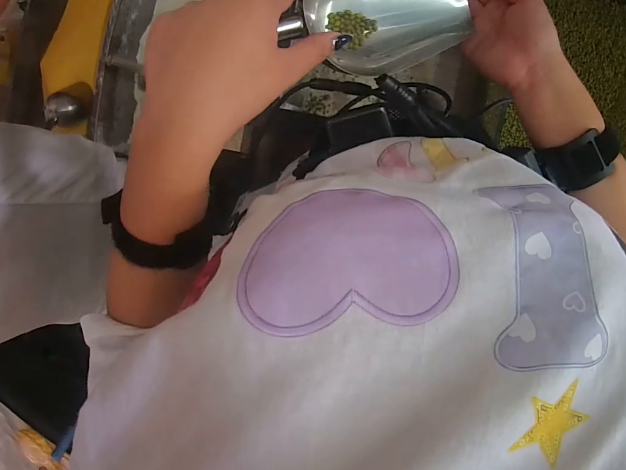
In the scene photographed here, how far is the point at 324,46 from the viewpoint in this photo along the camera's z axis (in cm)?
20.5

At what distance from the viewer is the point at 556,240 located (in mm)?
129

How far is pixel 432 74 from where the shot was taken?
0.575 m

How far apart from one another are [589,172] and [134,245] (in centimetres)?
31.0

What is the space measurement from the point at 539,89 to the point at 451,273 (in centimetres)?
18.3

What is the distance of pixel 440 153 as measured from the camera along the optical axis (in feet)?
0.737

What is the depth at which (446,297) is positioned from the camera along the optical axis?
13.0 cm

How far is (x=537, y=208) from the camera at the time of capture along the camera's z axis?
0.139 metres

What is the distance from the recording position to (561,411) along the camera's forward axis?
0.346 ft

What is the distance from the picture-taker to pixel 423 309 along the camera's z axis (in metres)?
0.129

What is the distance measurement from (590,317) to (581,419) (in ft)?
0.134

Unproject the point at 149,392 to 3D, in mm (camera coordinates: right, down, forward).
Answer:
(-67, 64, 133)

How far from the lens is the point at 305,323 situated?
0.431 ft

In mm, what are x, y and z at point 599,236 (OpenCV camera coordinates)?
(121, 3, 126)

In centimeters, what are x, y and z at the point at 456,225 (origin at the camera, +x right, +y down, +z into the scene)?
(5.5, -0.3, 13.9)
